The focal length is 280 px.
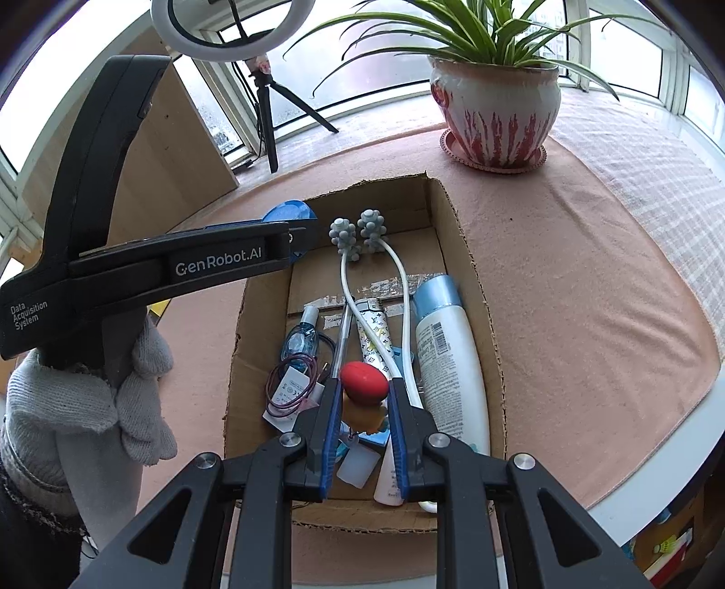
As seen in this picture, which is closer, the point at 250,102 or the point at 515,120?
the point at 515,120

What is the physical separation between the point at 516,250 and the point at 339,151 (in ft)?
1.085

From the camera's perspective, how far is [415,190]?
9.26 inches

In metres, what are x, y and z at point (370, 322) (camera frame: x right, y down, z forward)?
(0.005, 0.007, 0.215)

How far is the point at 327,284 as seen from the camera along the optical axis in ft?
0.877

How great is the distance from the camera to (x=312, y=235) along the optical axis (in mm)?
165

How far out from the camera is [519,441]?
0.542 feet

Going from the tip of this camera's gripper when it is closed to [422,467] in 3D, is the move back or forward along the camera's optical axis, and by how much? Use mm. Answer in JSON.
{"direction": "back", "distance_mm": 58}

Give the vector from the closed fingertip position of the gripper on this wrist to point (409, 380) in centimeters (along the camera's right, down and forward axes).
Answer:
(2.8, 0.6, 4.5)

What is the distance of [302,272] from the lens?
0.283 m

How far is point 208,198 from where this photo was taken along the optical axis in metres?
0.449

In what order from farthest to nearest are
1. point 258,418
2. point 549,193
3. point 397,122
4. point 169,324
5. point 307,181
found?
point 397,122, point 307,181, point 169,324, point 549,193, point 258,418

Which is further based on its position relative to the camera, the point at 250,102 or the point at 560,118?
the point at 250,102

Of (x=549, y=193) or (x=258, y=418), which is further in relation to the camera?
(x=549, y=193)

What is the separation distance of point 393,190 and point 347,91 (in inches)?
17.15

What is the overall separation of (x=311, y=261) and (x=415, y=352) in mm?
148

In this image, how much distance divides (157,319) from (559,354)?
1.617 ft

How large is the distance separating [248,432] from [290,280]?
159 millimetres

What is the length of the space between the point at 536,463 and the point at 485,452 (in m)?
0.078

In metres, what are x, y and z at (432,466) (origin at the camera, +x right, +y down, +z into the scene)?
(0.020, 0.044, 0.071)

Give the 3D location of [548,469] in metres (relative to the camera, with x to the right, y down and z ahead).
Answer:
(0.135, 0.113, 0.147)

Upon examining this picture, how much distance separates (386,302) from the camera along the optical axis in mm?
242

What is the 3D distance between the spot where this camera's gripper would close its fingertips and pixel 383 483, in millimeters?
80

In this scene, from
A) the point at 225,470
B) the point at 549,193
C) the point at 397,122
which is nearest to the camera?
the point at 225,470

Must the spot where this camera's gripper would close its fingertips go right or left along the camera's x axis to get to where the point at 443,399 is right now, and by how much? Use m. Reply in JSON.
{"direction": "right", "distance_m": 0.046}

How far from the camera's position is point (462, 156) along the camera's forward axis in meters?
0.319

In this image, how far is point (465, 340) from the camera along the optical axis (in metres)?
0.165
